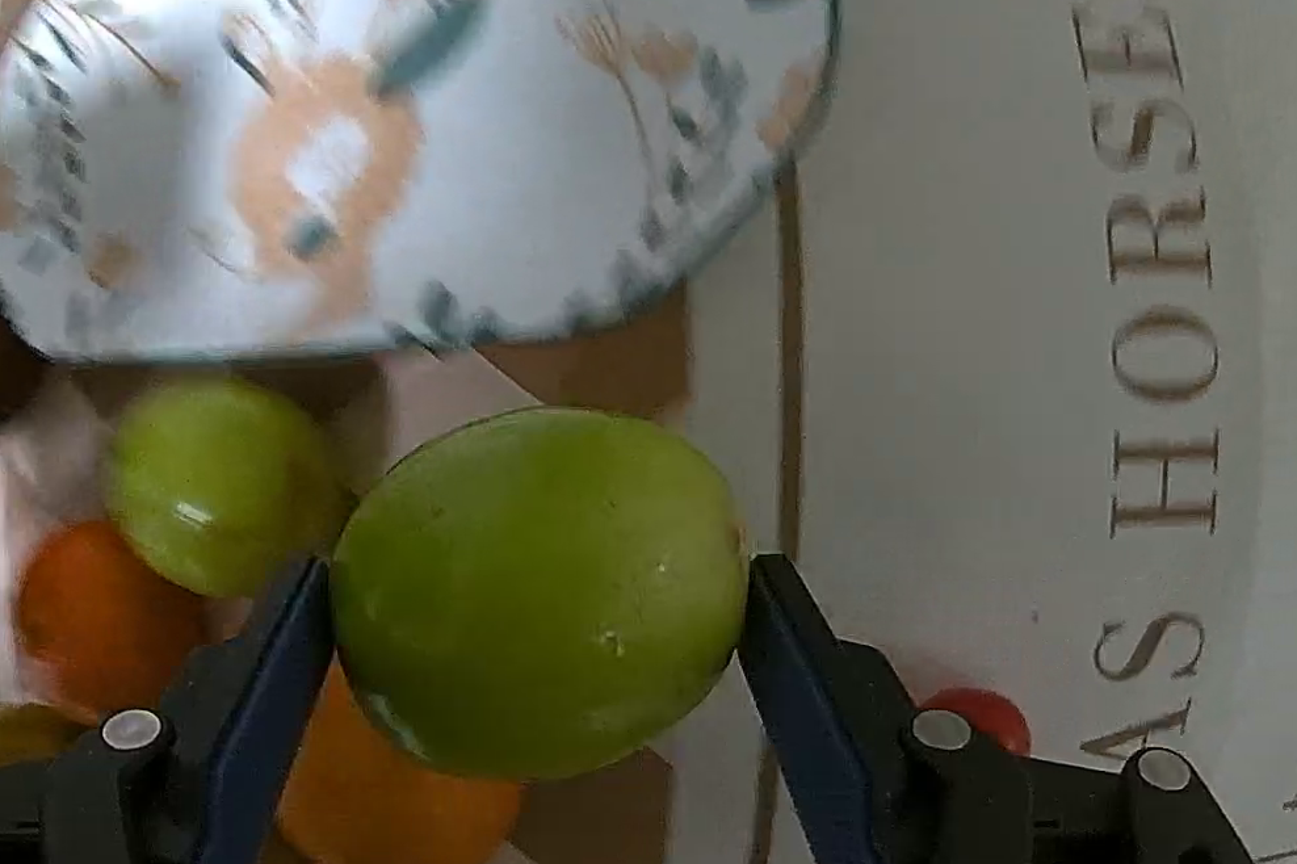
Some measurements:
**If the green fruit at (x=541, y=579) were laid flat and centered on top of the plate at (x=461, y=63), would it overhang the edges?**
No

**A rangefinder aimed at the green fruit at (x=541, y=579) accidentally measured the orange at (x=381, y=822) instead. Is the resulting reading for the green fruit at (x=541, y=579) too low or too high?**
Too high

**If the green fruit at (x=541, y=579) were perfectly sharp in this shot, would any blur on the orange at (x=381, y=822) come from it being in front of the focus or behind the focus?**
Behind the focus

